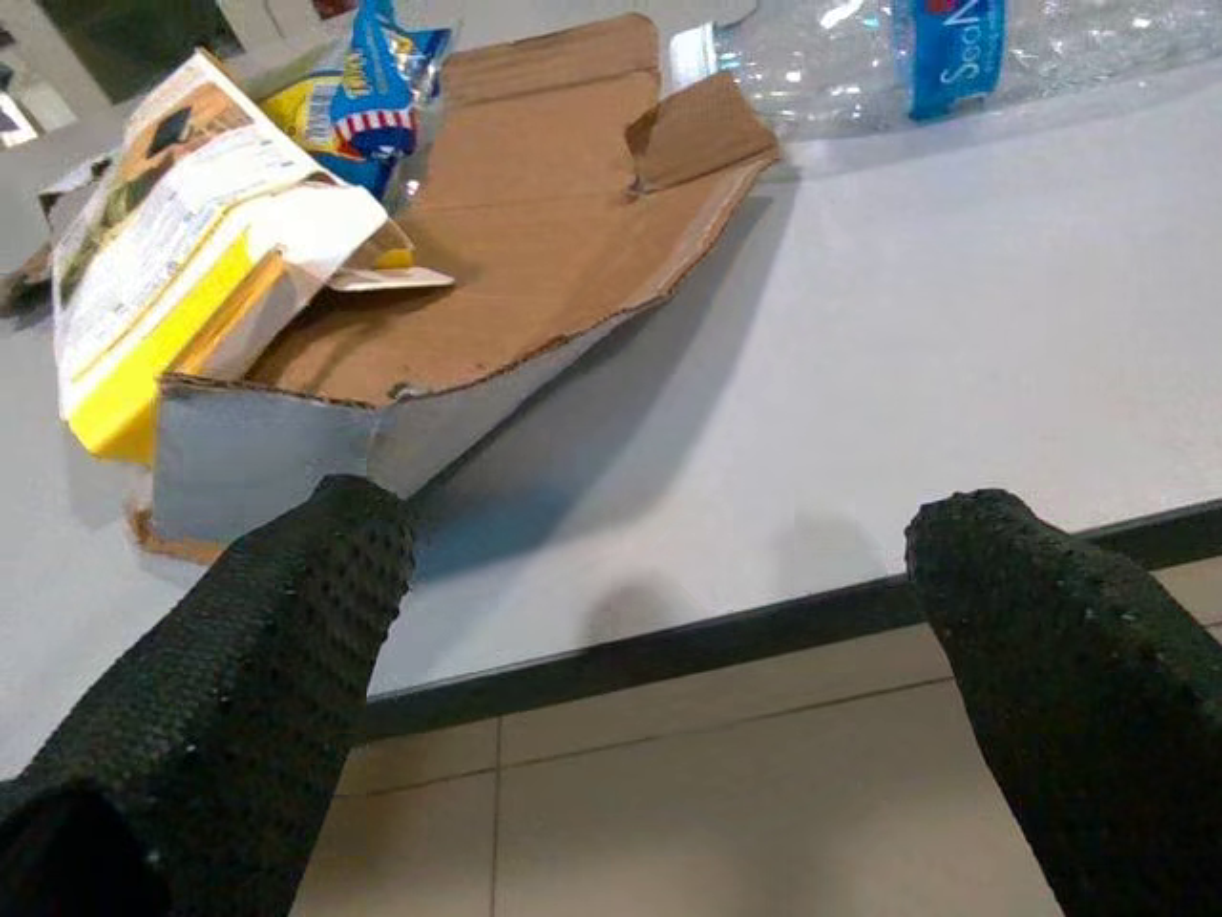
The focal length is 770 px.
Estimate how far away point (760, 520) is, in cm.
14.6
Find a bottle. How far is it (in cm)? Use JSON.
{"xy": [829, 67], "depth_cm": 21.9}
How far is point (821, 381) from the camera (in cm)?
16.7
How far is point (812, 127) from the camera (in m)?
0.233
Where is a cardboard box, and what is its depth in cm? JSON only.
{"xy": [575, 199], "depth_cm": 24.7}
